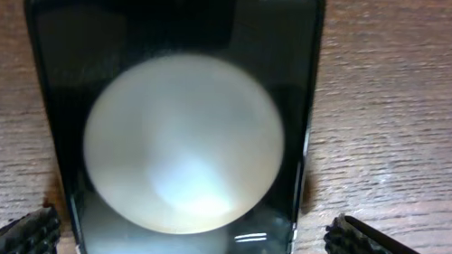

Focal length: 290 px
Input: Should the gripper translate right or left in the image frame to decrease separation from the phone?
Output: left
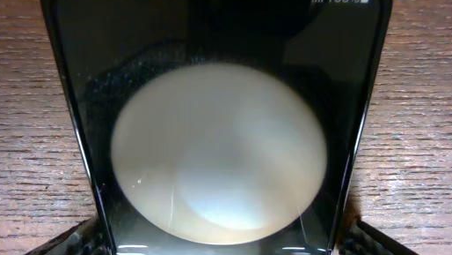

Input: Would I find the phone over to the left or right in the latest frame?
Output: right
